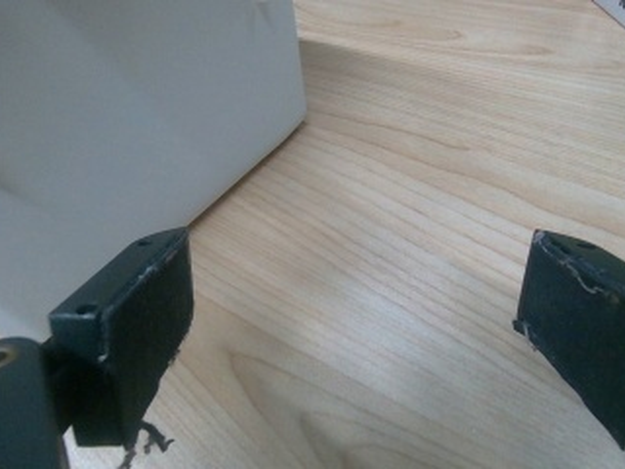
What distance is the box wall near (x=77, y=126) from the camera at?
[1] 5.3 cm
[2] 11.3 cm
[2] 11.3 cm
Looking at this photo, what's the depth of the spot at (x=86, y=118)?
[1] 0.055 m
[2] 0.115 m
[2] 0.115 m
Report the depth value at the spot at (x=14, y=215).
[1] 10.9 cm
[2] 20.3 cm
[1] 10.9 cm
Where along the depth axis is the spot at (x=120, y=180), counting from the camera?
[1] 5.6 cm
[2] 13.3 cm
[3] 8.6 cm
[2] 13.3 cm
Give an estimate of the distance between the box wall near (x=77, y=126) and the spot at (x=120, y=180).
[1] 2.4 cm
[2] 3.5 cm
[1] 2.4 cm
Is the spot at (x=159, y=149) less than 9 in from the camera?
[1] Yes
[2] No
[1] Yes
